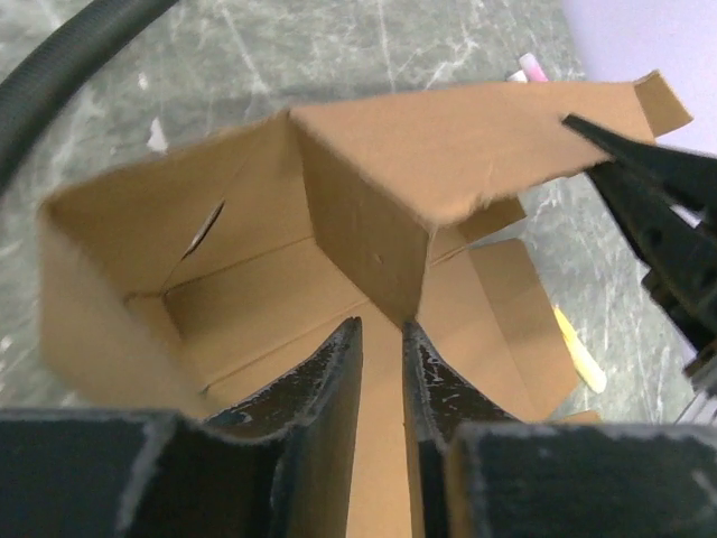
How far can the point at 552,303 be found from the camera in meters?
0.484

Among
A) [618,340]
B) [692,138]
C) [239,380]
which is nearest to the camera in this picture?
[239,380]

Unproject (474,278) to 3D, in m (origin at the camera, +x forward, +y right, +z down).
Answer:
(0.428, 0.105, 0.009)

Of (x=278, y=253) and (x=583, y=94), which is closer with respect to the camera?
(x=583, y=94)

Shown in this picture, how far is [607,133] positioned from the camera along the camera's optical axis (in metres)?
0.193

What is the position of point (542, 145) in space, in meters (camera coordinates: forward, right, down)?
(0.171, 0.067, -0.045)

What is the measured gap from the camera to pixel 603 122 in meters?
0.242

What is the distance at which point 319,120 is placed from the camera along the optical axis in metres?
0.140

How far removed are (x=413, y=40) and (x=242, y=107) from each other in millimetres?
210

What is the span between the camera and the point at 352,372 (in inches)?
4.54

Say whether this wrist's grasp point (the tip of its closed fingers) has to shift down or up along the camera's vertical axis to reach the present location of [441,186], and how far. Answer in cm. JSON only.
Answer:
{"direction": "up", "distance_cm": 4.0}

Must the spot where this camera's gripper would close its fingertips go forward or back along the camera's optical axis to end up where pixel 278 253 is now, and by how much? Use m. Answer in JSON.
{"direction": "forward", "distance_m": 0.179}

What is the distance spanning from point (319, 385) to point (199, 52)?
30.6cm

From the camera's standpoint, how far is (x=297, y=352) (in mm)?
319

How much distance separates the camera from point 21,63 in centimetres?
25.6

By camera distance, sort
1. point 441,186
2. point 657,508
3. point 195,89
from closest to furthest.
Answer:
point 657,508, point 441,186, point 195,89

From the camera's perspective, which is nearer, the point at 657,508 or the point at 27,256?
the point at 657,508

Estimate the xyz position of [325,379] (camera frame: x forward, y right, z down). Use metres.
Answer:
(0.096, -0.006, 0.022)

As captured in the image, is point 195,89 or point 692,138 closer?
point 195,89

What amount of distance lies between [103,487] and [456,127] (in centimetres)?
14.8

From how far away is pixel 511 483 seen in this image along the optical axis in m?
0.031

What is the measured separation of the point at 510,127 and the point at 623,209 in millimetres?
57

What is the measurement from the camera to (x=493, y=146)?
0.509 ft

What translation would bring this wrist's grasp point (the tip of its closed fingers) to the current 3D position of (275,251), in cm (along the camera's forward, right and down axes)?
(17.6, -6.2, -3.0)

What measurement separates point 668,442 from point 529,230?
0.496 metres

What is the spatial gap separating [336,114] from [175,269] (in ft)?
0.461

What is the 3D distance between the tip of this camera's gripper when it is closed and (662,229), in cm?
10.9
